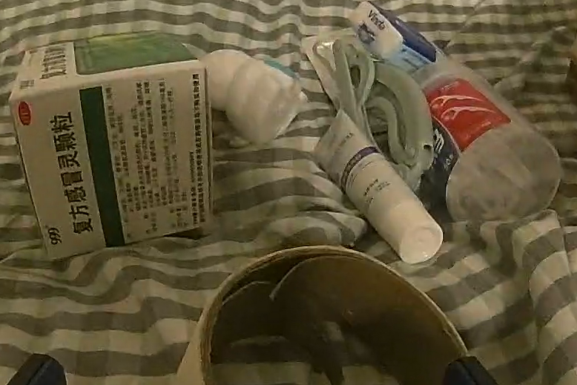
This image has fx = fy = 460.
In OpenGL-style texture coordinates with v = 0 at the bottom of the image, which has the greater v, the blue-and-white pack or the white tube?
The blue-and-white pack.
If this image were projected onto a thin translucent screen, which side of the white bottle seen at [259, 93] would the white tube seem to be on, left or right, to someone standing behind the screen?
Left.
To move the white tube toward the middle of the image, do I slide it left or right?
Left.
If detections are sorted by top-left-origin y in ascending order, which comes first, the blue-and-white pack or the white tube?
The blue-and-white pack.
Turned a quarter turn clockwise, would the blue-and-white pack sit above the white bottle seen at [259, 93] in the picture?
No.
